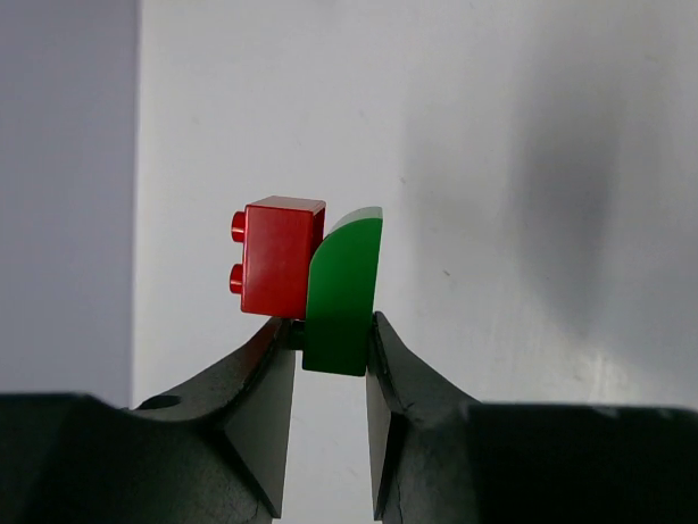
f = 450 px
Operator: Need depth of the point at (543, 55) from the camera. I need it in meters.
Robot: Approx. 0.237 meters
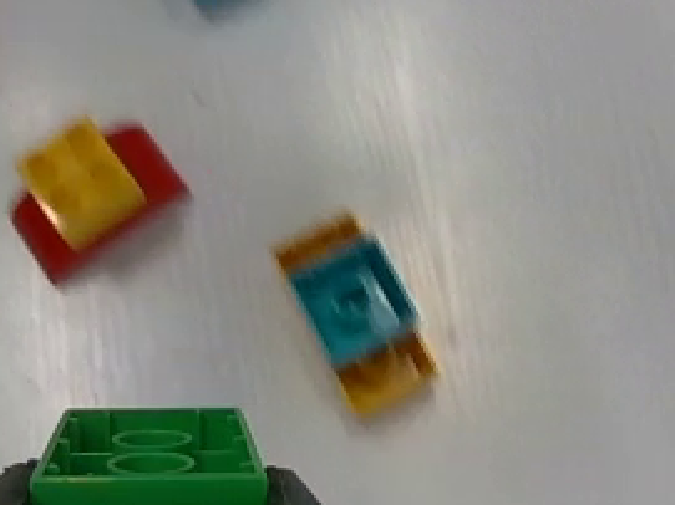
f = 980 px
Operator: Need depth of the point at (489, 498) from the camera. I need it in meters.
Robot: Approx. 0.335 meters
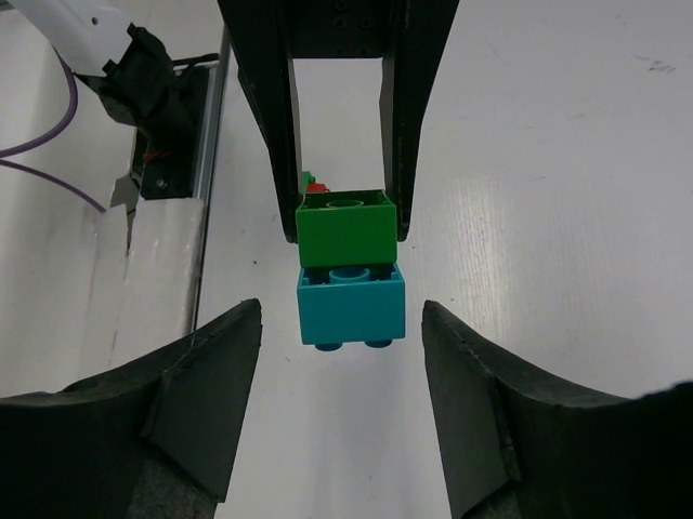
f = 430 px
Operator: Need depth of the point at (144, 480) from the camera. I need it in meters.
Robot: Approx. 0.072 meters
